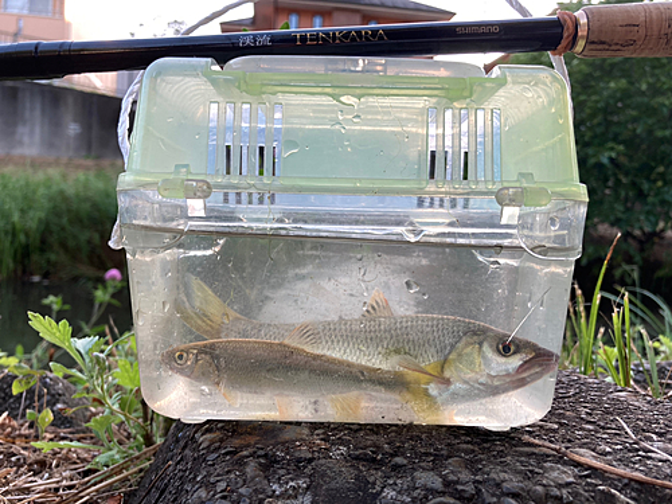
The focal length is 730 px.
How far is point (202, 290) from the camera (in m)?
0.35
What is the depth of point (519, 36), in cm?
38.5
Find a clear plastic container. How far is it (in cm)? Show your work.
Pixel: (352, 238)
Edges: (122, 234), (578, 242)
Span in the image = √((578 − 122)² + (242 − 234)²) = 456 px
Physical span ≈ 22.1 cm
Distance from the camera = focal length × physical span ÷ span in the image = 730 × 22.1 ÷ 456 = 35.4 cm
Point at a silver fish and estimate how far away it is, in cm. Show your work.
Pixel: (390, 344)
Edges: (178, 309), (551, 371)
Span in the image = √((551 − 178)² + (371 − 309)²) = 378 px
Physical span ≈ 17.9 cm
Distance from the camera = focal length × physical span ÷ span in the image = 730 × 17.9 ÷ 378 = 34.6 cm
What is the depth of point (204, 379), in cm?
34.9
